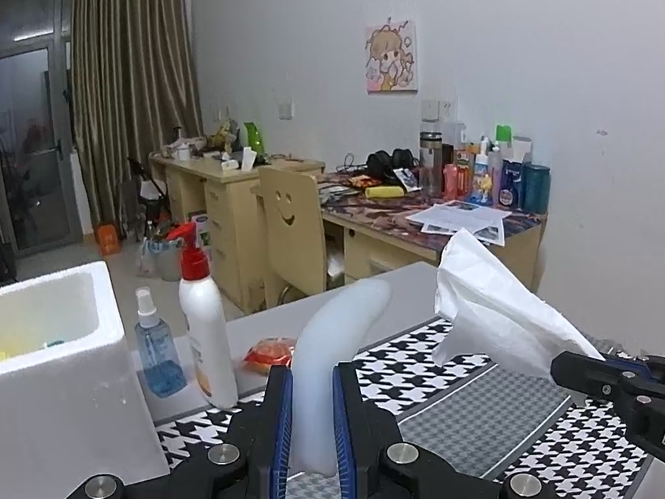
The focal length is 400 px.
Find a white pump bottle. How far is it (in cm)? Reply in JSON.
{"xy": [206, 334], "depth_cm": 37.6}
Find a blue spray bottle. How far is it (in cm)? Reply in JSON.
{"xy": [157, 347], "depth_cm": 41.5}
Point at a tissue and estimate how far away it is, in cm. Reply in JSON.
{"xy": [488, 305], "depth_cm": 18.4}
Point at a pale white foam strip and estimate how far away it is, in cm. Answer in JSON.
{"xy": [337, 341], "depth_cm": 13.0}
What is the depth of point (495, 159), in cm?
115.8
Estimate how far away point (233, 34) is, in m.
2.613
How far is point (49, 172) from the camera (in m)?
3.095
